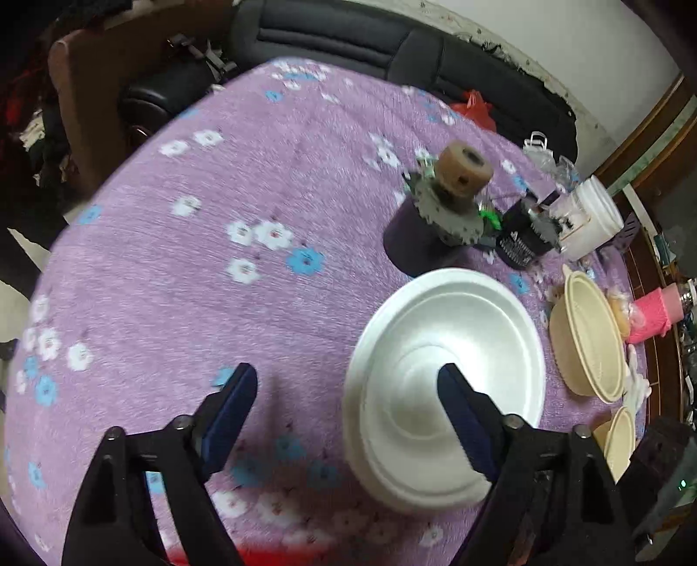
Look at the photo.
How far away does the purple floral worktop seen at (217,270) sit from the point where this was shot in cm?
roughly 15.2 cm
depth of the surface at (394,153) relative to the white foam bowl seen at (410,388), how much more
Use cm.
roughly 10.3 cm
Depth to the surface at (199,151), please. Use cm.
roughly 18.2 cm
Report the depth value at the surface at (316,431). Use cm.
roughly 13.4 cm
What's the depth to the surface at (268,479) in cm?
roughly 11.6 cm
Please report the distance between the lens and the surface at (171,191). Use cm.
roughly 16.0 cm
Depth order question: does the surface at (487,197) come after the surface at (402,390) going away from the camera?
yes
